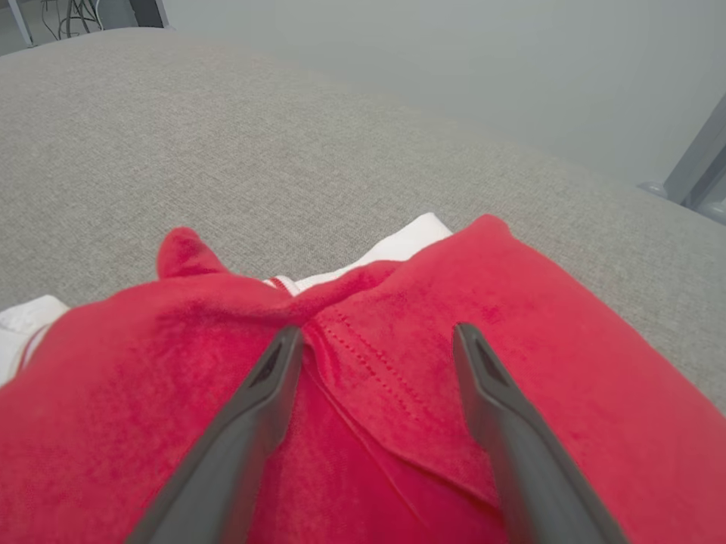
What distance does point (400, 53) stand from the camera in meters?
0.542

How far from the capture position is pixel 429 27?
497 mm

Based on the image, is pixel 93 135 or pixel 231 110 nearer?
pixel 93 135

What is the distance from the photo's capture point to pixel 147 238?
0.176 meters

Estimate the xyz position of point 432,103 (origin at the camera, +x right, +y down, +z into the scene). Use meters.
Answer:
(0.103, -0.252, 0.555)

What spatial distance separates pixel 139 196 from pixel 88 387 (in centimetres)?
14.5

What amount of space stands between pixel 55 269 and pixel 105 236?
25mm

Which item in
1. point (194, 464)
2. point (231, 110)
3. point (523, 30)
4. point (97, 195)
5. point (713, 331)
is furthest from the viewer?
point (523, 30)

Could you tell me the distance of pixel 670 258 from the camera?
0.208 meters

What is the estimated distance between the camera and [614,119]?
1.427 ft

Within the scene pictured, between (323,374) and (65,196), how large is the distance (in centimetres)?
18.2

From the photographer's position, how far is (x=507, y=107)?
0.499 meters

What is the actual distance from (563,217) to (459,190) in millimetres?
64

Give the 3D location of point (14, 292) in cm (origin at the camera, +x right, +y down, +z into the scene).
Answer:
(-14.3, 0.8, 15.2)

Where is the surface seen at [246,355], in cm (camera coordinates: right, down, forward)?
(-3.0, 2.2, 9.7)

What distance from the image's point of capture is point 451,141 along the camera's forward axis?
0.915 feet

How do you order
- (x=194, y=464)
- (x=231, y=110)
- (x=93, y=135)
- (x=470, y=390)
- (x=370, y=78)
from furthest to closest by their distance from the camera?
1. (x=370, y=78)
2. (x=231, y=110)
3. (x=93, y=135)
4. (x=470, y=390)
5. (x=194, y=464)

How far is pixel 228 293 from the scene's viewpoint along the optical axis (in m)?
0.100

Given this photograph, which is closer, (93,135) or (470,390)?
(470,390)

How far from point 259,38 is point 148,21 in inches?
26.77

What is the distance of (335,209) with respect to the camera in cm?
20.1

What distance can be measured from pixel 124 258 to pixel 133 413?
0.358ft

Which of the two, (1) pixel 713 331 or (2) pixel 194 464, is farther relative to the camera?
(1) pixel 713 331
